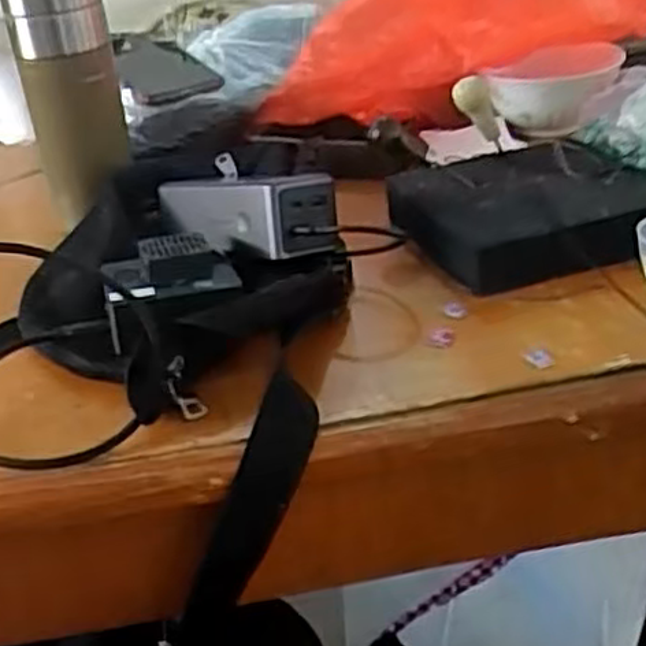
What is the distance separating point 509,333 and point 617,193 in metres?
0.139

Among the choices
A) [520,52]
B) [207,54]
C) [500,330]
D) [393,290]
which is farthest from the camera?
[207,54]

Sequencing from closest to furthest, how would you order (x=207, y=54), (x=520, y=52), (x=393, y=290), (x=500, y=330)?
(x=500, y=330)
(x=393, y=290)
(x=520, y=52)
(x=207, y=54)

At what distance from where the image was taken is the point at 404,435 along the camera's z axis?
45.2 centimetres

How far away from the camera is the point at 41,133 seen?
2.362 ft

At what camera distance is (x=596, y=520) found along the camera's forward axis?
20.10 inches

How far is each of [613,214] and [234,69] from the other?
0.433 meters

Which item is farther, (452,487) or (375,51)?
(375,51)

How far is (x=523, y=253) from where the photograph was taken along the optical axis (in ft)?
1.768

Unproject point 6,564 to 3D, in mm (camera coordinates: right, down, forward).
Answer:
(-158, 120, 450)

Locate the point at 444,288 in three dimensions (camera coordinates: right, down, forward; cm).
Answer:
(7.4, -2.1, 56.4)

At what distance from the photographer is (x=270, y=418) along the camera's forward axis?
44.9cm

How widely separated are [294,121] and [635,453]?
1.463ft

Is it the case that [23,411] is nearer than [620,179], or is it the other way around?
[23,411]

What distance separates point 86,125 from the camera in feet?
2.292

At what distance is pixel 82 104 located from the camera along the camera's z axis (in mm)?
677

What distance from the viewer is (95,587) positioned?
46.1 cm

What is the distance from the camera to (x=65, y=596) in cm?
46.4

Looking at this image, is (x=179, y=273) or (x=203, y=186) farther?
(x=203, y=186)

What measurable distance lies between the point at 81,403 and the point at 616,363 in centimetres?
28.2

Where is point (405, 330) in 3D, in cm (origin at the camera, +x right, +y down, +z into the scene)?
(4.7, 0.4, 51.9)

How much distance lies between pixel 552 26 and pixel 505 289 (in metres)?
0.293

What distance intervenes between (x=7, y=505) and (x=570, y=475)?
28.3 cm
